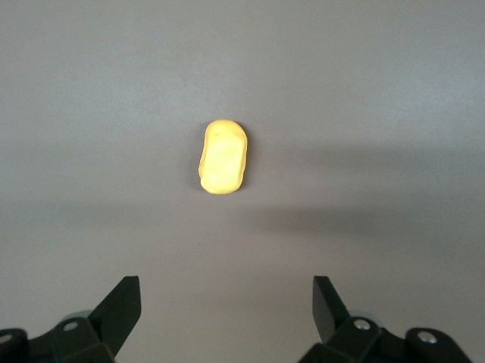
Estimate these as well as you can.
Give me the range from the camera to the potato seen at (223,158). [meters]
0.342
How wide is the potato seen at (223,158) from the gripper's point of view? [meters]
0.054
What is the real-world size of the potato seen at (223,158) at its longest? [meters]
0.090
